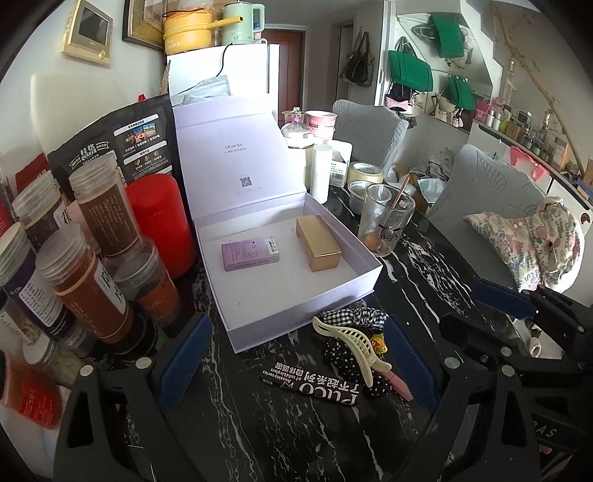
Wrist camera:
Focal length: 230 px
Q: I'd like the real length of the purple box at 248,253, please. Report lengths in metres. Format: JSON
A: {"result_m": 0.090}
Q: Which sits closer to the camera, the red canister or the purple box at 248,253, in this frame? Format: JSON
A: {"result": "red canister"}
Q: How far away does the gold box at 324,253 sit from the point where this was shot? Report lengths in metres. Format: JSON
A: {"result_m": 0.337}
